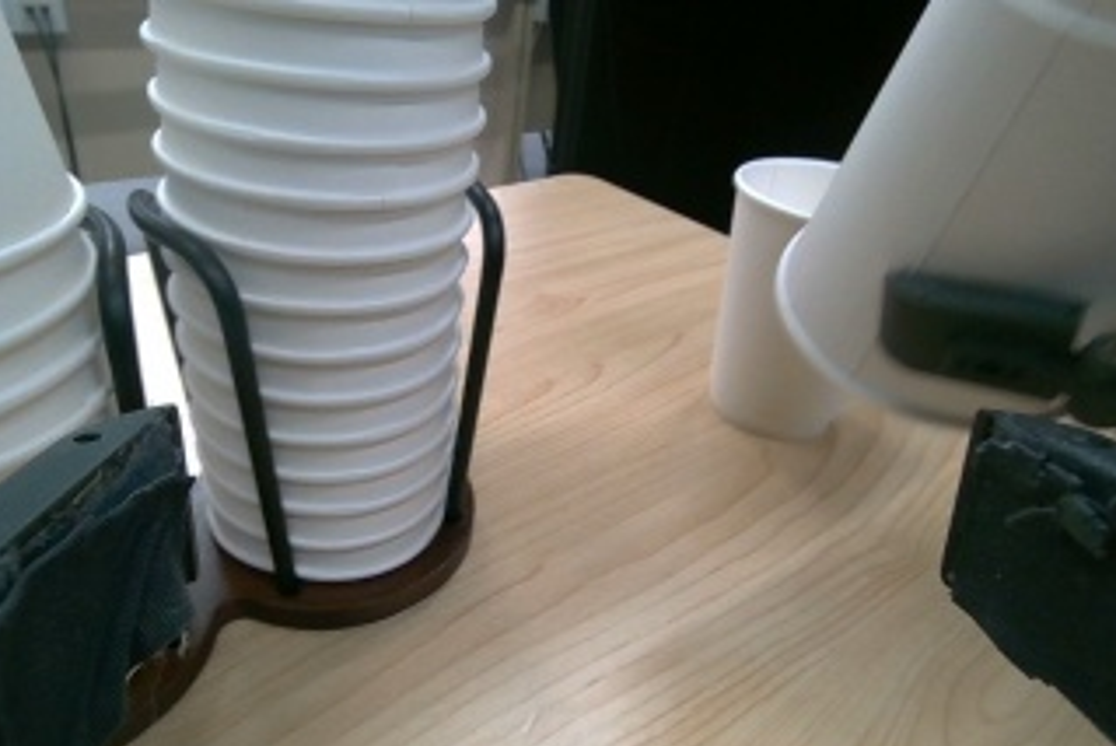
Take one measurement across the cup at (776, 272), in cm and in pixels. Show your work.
Real size ≈ 12.8 cm
Opposite edges: (776, 159), (776, 436)
Apparent size = 436 - 159 = 277 px
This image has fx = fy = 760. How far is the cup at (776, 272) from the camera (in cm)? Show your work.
Distance from the camera = focal length * real size / apparent size = 760 * 12.8 / 277 = 35.1 cm
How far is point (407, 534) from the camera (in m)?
0.255
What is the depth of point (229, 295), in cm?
18.6
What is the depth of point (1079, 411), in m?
0.158
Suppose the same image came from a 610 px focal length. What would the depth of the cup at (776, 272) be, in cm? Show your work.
Distance from the camera = focal length * real size / apparent size = 610 * 12.8 / 277 = 28.2 cm
